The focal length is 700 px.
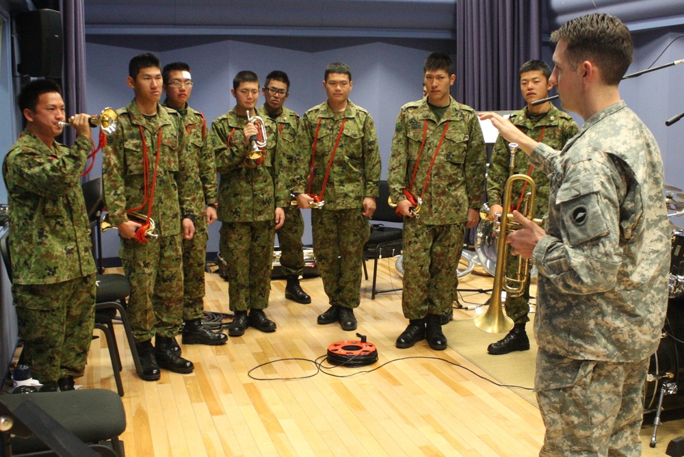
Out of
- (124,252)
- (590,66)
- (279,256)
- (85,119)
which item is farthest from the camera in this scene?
(279,256)

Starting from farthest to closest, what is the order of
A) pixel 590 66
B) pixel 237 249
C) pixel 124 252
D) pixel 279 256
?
1. pixel 279 256
2. pixel 237 249
3. pixel 124 252
4. pixel 590 66

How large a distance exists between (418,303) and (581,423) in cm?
265

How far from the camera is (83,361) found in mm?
3582

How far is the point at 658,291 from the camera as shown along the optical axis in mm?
1921

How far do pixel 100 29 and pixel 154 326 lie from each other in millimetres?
3792

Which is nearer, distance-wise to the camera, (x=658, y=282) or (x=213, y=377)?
(x=658, y=282)

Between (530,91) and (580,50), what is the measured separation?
250 cm

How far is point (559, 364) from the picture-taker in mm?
1974

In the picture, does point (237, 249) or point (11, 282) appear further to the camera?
point (237, 249)

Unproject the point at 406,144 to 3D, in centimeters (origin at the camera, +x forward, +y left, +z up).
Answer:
(456, -42, 55)

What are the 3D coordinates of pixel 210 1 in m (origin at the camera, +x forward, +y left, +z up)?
(6.60, 1.24, 2.14)

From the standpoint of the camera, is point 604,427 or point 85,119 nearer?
point 604,427

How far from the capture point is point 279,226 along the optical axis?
195 inches

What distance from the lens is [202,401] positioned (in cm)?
377

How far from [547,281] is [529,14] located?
5881 millimetres

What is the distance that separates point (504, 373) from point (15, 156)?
290 centimetres

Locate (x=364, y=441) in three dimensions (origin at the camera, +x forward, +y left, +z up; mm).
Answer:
(3309, -105, -1009)

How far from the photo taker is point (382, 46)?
303 inches

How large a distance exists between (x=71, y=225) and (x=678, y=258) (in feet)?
9.73

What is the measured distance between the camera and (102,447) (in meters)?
2.22

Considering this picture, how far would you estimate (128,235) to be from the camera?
3773 mm

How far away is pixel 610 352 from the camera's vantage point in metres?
1.89
